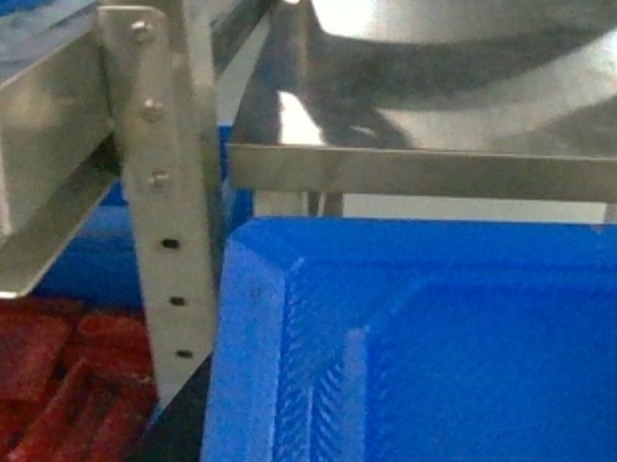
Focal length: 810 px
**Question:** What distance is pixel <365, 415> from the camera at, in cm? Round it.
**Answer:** Around 6 centimetres.

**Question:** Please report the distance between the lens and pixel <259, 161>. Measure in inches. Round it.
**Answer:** 23 inches from the camera.

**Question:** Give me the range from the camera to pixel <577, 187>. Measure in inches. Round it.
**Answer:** Around 23 inches.

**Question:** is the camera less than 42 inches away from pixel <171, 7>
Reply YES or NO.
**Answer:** YES

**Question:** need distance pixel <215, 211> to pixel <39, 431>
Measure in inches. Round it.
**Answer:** roughly 17 inches

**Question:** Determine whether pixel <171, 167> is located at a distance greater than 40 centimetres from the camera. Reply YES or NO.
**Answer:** YES

